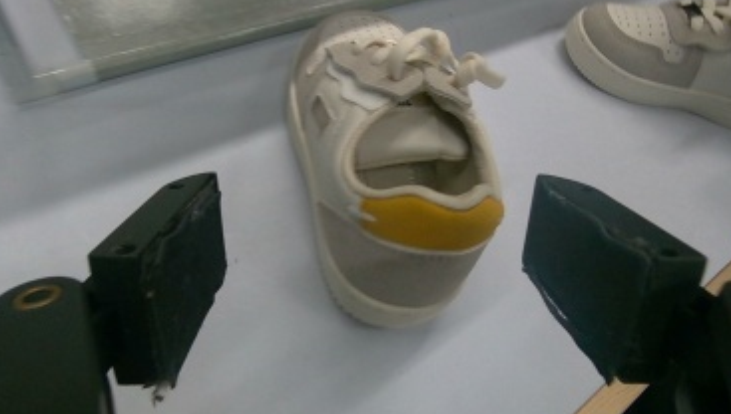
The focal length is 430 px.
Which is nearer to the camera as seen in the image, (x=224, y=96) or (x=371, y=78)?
(x=371, y=78)

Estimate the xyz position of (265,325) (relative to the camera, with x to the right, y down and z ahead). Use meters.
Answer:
(-0.039, 0.046, 0.166)

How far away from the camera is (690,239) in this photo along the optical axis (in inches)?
9.79

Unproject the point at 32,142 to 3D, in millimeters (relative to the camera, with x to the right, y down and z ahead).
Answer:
(-143, -28, 179)

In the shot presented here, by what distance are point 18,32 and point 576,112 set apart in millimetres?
318

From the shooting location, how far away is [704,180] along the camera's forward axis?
0.918 feet

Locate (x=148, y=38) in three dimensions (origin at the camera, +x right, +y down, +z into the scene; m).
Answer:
(-0.115, -0.089, 0.223)

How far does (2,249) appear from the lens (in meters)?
0.155

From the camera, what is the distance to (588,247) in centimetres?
8.5

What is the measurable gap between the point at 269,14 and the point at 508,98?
0.155 metres

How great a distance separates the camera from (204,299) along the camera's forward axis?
0.305ft

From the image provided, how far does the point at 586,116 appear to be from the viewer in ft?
0.930

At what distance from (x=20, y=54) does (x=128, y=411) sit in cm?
17.4

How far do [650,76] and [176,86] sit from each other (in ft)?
0.956

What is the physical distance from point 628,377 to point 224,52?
0.229 meters

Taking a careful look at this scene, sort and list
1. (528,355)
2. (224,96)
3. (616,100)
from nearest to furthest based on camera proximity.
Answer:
(528,355) < (224,96) < (616,100)

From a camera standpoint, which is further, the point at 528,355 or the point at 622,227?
the point at 528,355

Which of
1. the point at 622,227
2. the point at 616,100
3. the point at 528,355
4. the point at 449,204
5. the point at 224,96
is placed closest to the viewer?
the point at 622,227

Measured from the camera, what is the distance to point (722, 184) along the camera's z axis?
282mm

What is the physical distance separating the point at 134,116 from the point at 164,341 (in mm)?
159

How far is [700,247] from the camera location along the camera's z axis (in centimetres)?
24.7

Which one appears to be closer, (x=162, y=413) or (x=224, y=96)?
(x=162, y=413)

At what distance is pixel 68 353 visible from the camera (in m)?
0.057
